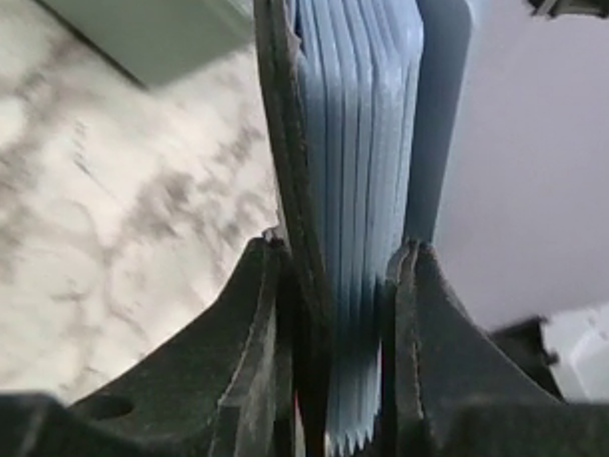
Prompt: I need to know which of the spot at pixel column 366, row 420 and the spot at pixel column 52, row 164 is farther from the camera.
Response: The spot at pixel column 52, row 164

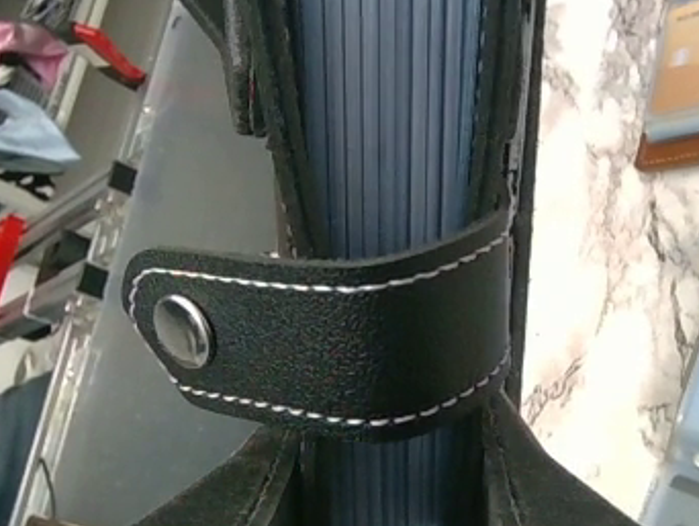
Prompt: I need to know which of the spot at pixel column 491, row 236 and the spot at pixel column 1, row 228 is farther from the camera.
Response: The spot at pixel column 1, row 228

